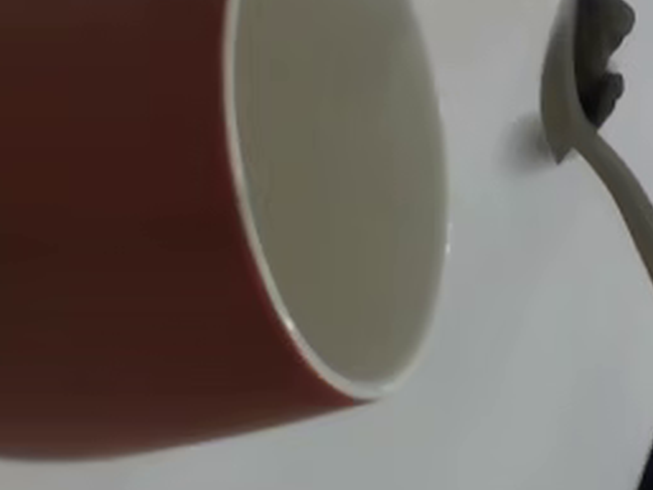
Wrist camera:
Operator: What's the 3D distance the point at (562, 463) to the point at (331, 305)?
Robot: Roughly 36.5 centimeters in a straight line.
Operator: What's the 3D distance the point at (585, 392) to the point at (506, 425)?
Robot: Roughly 9.1 centimeters in a straight line.
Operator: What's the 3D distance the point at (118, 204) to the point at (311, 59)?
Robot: Roughly 5.5 centimeters in a straight line.
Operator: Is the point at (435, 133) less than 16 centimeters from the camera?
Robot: No.
